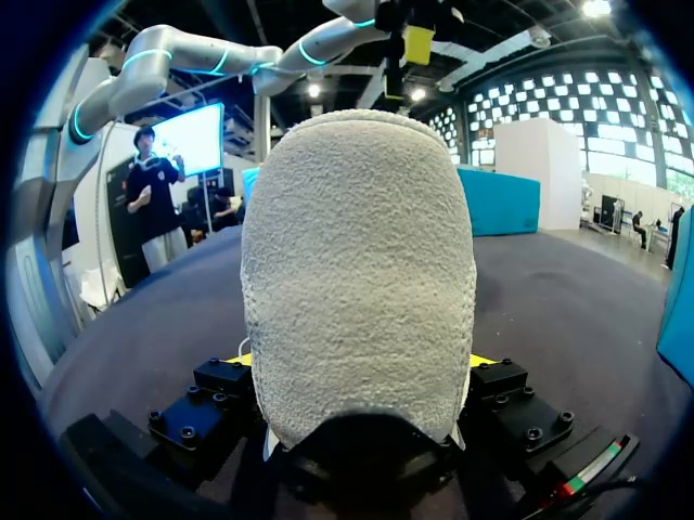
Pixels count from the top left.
**Question:** Along the viewing direction, how far away is the surface at (x=322, y=94)?
**Answer:** 5.01 metres

**Question:** Find the depth of the surface at (x=220, y=199).
**Answer:** 3.09 metres

**Question:** is the surface at (x=509, y=114) more distant from the lens than the surface at (x=428, y=172)
Return a boolean.
**Answer:** true

**Question:** Find the real distance, not the image one, between the surface at (x=251, y=154) and the surface at (x=305, y=140).
**Answer:** 6.43 metres

**Question:** Need to know the nearer one: the surface at (x=305, y=140) or the surface at (x=242, y=120).
**Answer:** the surface at (x=305, y=140)

**Question:** Work out how far the surface at (x=251, y=154) is from the camera's viewpoint.
**Answer:** 4.99 metres

**Question:** Measure how far the surface at (x=428, y=172) and the surface at (x=509, y=114) are from each other.
**Answer:** 6.25 metres

**Question:** If you stretched a string from the surface at (x=220, y=199) straight to the surface at (x=242, y=120), how long would it be?
**Answer:** 3.11 metres

